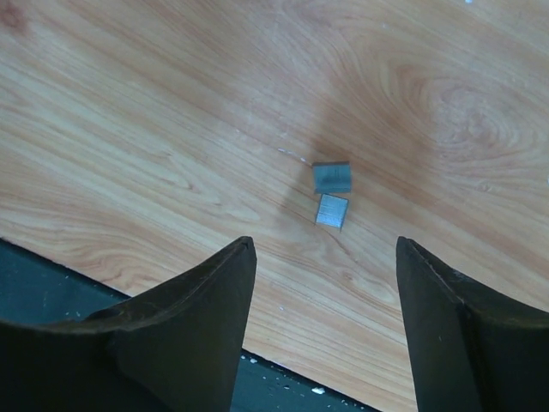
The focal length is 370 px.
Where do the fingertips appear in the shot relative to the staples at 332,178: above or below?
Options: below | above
below

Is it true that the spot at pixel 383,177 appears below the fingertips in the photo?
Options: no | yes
no

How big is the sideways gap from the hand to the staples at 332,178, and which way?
0.9 centimeters right

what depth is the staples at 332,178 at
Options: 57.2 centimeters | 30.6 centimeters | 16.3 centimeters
16.3 centimeters

